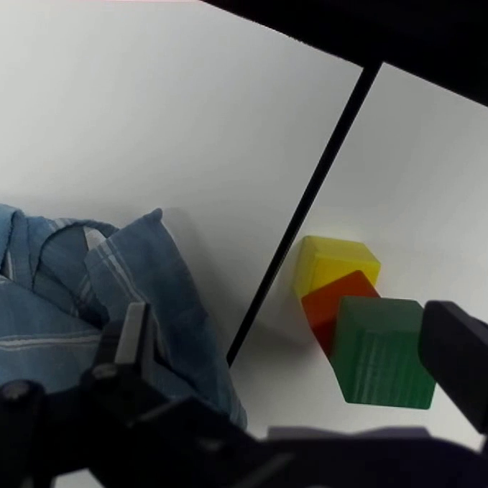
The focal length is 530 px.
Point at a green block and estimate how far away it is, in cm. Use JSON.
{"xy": [382, 376], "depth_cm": 30.1}
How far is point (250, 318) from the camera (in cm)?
45.5
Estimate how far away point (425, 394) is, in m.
0.302
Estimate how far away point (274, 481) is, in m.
0.078
